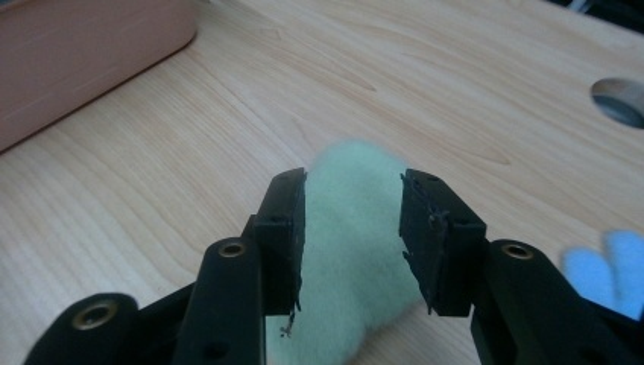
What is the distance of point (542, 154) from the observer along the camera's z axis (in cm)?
20.3

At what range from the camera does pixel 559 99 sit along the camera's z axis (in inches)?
8.97

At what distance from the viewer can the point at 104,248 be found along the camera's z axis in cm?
17.1

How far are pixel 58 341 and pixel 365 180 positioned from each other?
5.28 inches

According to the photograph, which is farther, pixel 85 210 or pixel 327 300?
pixel 85 210

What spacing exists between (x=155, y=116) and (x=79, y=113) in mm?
52

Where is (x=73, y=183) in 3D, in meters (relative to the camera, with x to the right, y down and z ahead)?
(-0.145, 0.001, 0.192)

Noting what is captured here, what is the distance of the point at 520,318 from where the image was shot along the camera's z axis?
53 mm

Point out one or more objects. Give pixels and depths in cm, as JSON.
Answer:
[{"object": "green glove", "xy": [350, 251], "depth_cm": 14.4}, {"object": "tub", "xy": [84, 52], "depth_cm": 20.2}]

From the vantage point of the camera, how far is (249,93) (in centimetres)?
23.1

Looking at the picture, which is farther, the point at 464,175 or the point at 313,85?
the point at 313,85

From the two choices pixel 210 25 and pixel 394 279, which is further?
pixel 210 25

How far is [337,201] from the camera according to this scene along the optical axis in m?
0.164

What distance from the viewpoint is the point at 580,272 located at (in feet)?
0.522

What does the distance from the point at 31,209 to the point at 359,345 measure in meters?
0.192

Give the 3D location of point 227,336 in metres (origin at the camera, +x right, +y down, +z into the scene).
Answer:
(-0.014, 0.023, 0.049)

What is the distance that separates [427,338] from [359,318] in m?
0.047

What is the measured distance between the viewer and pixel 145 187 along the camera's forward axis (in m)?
0.191
